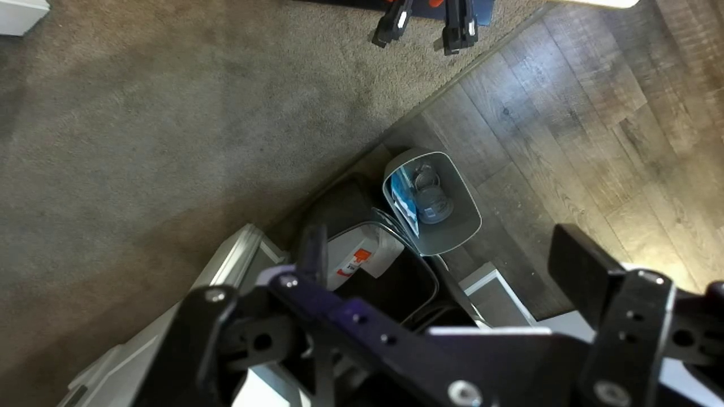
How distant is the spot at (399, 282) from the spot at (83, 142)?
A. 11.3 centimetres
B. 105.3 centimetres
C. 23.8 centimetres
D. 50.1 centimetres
B

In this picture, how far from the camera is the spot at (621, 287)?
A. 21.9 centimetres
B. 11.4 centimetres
B

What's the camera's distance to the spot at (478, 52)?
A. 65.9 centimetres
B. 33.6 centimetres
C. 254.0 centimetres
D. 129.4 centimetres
D

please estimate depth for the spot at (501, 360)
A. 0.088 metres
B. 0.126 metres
A

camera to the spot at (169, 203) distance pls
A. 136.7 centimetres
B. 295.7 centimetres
A

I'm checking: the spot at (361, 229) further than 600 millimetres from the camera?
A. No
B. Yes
B

